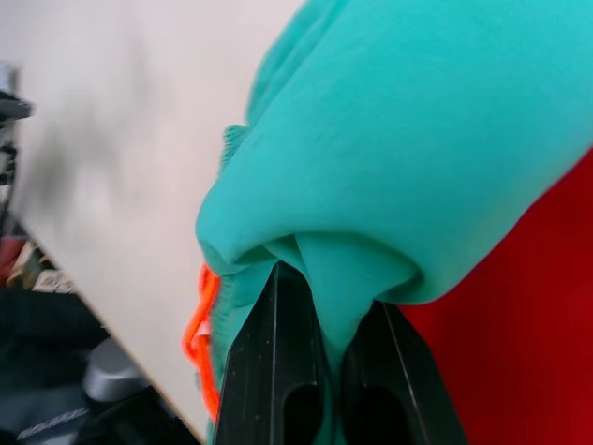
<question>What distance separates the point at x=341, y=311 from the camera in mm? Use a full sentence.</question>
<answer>In camera coordinates, the point at x=341, y=311 has a depth of 62 mm.</answer>
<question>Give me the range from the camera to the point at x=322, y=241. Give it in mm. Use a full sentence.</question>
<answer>The picture puts the point at x=322, y=241 at a depth of 64 mm.</answer>
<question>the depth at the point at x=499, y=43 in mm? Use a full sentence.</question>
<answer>From the lens, the point at x=499, y=43 is about 61 mm away.</answer>
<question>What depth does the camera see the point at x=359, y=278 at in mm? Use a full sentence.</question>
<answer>The picture puts the point at x=359, y=278 at a depth of 62 mm.</answer>
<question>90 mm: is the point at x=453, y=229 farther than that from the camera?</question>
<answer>No</answer>
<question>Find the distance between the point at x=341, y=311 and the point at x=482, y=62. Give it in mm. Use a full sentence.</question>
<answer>As the crow flies, the point at x=341, y=311 to the point at x=482, y=62 is 48 mm.</answer>
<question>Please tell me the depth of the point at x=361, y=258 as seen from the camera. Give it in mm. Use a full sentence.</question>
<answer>The point at x=361, y=258 appears at a camera distance of 62 mm.</answer>
